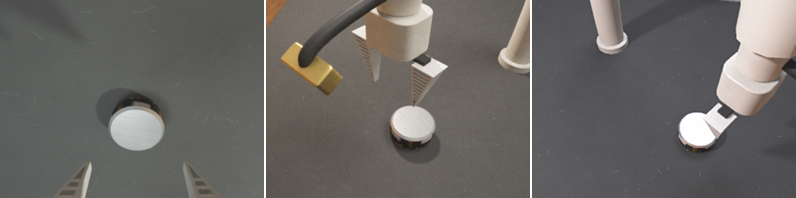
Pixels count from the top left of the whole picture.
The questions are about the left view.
Prompt: Exercise: find the lateral displacement from the fingertips to the can.
Response: Left: 0.2 cm.

Prompt: What's the distance to the can from the camera position?
Response: 25.6 cm.

